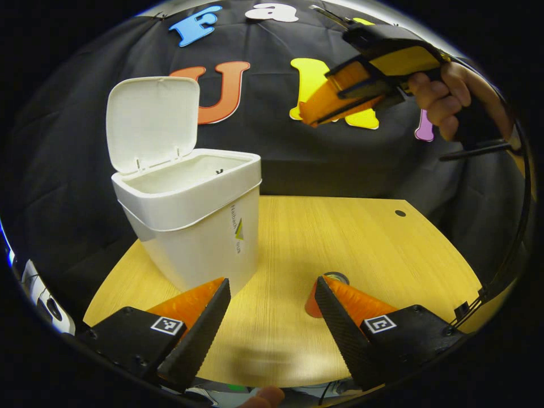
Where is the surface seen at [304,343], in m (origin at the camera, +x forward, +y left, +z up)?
(0.221, -0.055, -0.272)

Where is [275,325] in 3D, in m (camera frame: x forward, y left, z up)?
(0.261, -0.006, -0.251)

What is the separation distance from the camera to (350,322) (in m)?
0.072

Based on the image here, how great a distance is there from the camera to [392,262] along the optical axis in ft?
1.233

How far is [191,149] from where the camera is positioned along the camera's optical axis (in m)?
0.332

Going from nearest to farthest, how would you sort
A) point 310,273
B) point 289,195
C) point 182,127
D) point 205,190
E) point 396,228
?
point 205,190 < point 182,127 < point 310,273 < point 396,228 < point 289,195

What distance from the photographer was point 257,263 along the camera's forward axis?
1.258ft

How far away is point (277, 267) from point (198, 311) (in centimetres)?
33.1

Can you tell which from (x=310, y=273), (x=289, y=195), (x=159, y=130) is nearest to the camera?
(x=159, y=130)

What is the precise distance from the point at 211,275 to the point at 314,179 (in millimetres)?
535

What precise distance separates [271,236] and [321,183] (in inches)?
12.39

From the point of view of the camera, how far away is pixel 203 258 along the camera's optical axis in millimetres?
213

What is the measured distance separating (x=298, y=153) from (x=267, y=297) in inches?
19.98

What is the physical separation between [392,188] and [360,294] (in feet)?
2.455

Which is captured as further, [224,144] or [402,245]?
[224,144]

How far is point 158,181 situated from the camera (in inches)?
10.83

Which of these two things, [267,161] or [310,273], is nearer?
[310,273]

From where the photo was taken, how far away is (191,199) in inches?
6.57

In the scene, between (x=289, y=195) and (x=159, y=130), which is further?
(x=289, y=195)

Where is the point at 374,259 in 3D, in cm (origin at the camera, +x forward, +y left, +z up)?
(40.0, -26.7, -16.4)

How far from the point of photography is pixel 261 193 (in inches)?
27.33

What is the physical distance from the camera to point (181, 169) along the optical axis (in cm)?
31.0

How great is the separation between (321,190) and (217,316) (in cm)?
64.6
